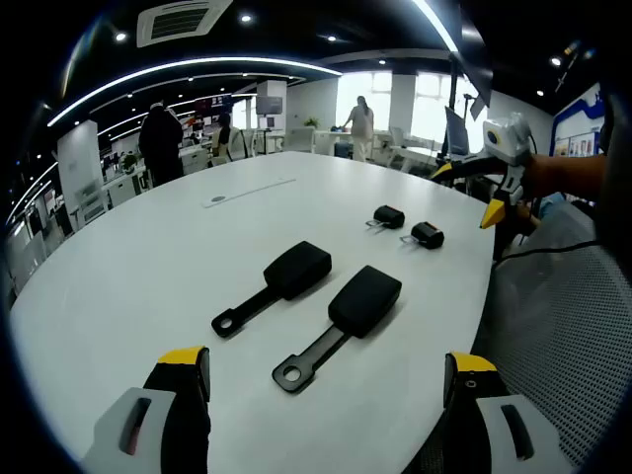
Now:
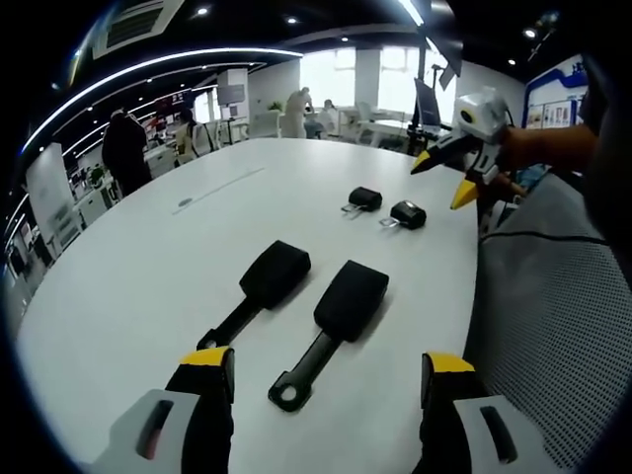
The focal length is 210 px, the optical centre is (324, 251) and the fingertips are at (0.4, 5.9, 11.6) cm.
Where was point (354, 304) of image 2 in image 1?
[367, 302]
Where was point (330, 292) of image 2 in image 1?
[346, 290]
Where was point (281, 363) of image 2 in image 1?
[290, 348]
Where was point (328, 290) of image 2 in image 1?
[344, 288]
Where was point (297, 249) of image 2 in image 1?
[321, 250]
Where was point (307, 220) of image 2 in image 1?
[332, 229]
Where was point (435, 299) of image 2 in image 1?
[444, 311]
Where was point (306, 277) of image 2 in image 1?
[326, 277]
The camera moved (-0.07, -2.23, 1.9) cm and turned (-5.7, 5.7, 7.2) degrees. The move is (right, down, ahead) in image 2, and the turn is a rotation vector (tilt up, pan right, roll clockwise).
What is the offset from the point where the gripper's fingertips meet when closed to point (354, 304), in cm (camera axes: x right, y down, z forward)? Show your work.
Match in image 1: (367, 302)
Lens distortion: small
Without the rotation = (367, 302) rotated by (5.7, -5.7, -7.2) degrees = (350, 275)
Parallax in y = 275 - 304 = -29 px
Pixels from centre = 275 - 251 = 24 px
Depth = (focal length * move down - pixels from centre * move ahead) / parallax = (210 * (-2.23) - 24 * 1.9) / (-29) = (-468.3 - 45.6) / (-29) = -513.9 / (-29) = 17.7 cm
Right of the camera: about 2.6 cm
Down from the camera: about 4.6 cm
From the fingertips = (right, down, depth) - fingertips = (2.6, 4.6, 17.7) - (0.4, 5.9, 11.6) = (2.2, -1.3, 6.1) cm
Is that point where the fingertips would close? no
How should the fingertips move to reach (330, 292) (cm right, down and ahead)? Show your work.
Match in image 1: (346, 290)
Lens distortion: small
Without the rotation = (346, 290) rotated by (5.7, -5.7, -7.2) degrees = (328, 267)
Parallax in y = 267 - 292 = -25 px
Pixels from centre = 267 - 251 = 16 px
Depth = (focal length * move down - pixels from centre * move ahead) / parallax = (210 * (-2.23) - 16 * 1.9) / (-25) = (-468.3 - 30.4) / (-25) = -498.7 / (-25) = 19.9 cm
Right of the camera = (x - centre x) * depth / focal length = (330 - 324) * 19.9 / 210 = 0.6 cm
Down from the camera = (y - centre y) * depth / focal length = (292 - 251) * 19.9 / 210 = 3.9 cm
From the fingertips = (right, down, depth) - fingertips = (0.6, 3.9, 19.9) - (0.4, 5.9, 11.6) = (0.2, -2.0, 8.3) cm
Is that point where the fingertips would close? no
